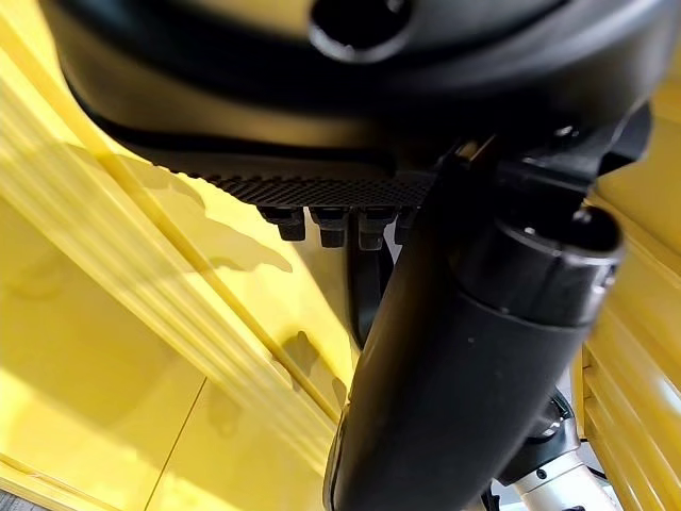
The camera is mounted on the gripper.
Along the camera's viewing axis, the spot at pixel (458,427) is 0.07 m out.
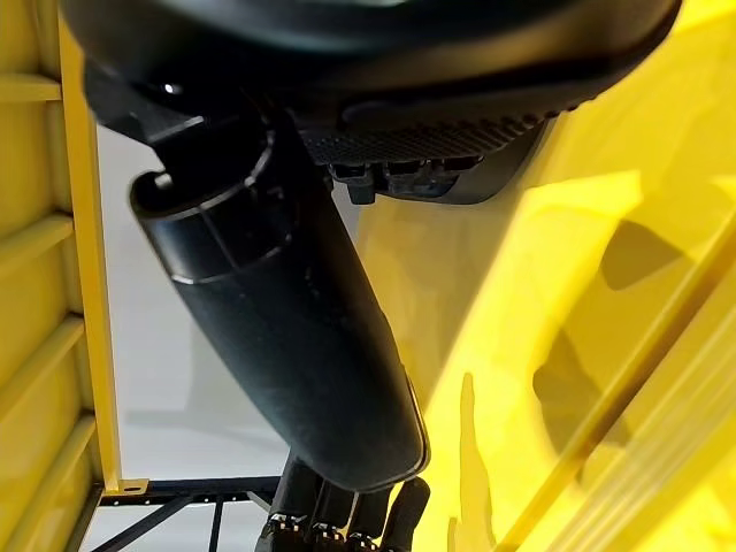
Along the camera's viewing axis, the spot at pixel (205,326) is 0.07 m out.
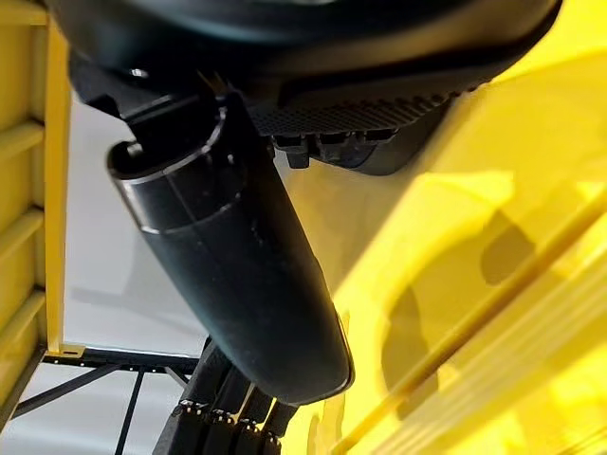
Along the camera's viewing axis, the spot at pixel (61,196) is 0.53 m out.
